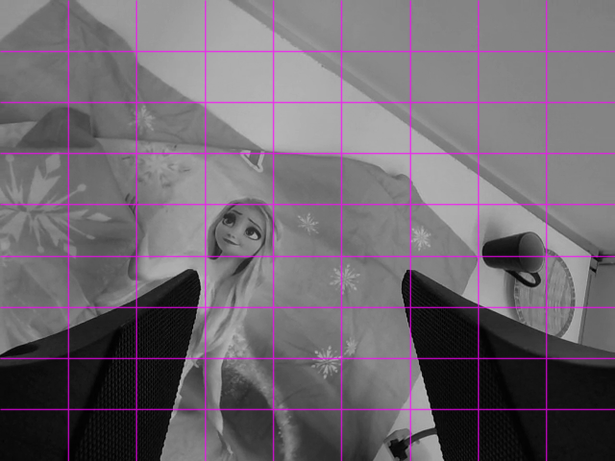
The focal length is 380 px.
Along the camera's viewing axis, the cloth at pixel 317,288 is 51.7 centimetres out.
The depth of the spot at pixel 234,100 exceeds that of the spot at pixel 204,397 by 7.0 centimetres.
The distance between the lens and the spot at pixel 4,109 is 39.4 centimetres.
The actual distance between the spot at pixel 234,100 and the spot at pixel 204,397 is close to 37.7 centimetres.
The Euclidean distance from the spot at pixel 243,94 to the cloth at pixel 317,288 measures 28.4 centimetres.
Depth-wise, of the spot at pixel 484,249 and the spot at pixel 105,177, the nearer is the spot at pixel 105,177.
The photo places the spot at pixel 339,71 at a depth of 58.9 centimetres.
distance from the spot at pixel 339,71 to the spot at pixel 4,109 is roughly 43.6 centimetres
